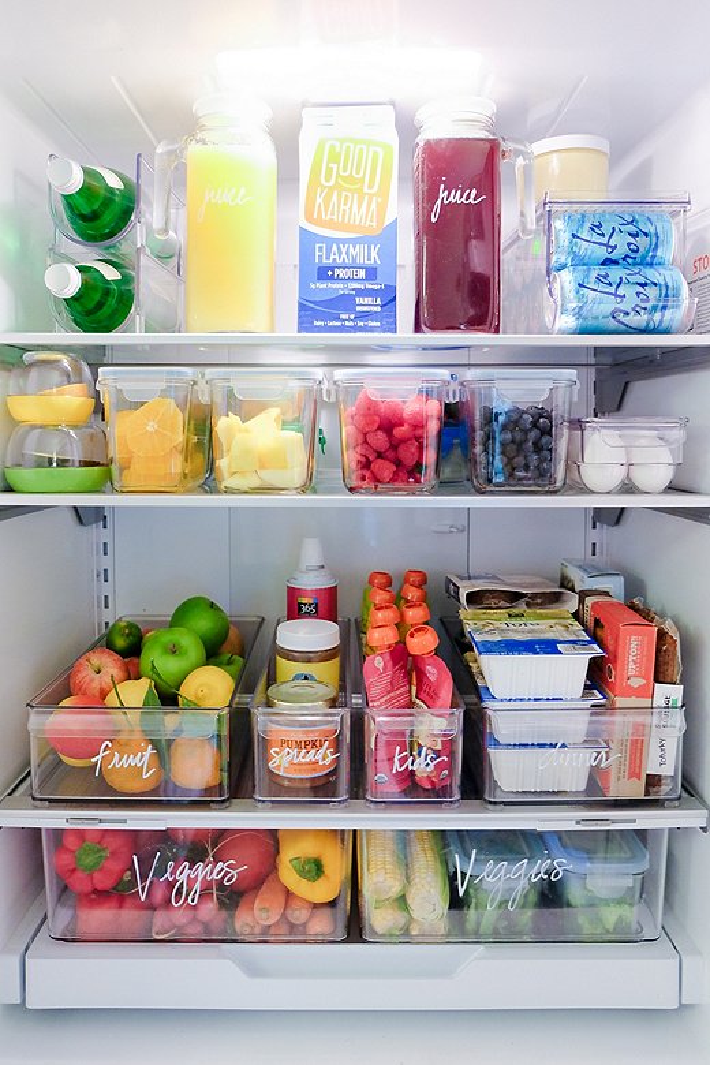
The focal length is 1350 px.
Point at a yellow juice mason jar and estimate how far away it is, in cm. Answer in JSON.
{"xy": [225, 216], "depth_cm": 141.7}
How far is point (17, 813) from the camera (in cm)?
141.5
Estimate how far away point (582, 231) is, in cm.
141.3
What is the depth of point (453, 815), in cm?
141.9
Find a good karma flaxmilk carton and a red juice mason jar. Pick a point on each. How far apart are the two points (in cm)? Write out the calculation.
Good karma flaxmilk carton: at (347, 219), depth ≈ 142.6 cm
Red juice mason jar: at (463, 215), depth ≈ 142.0 cm
Difference in the image plane ≈ 12.2 cm
Depth difference = 142.6 − 142.0 = 0.6 cm
Distance = √(difference in the image plane² + depth difference²) = √(12.2² + 0.6²) = 12.2 cm
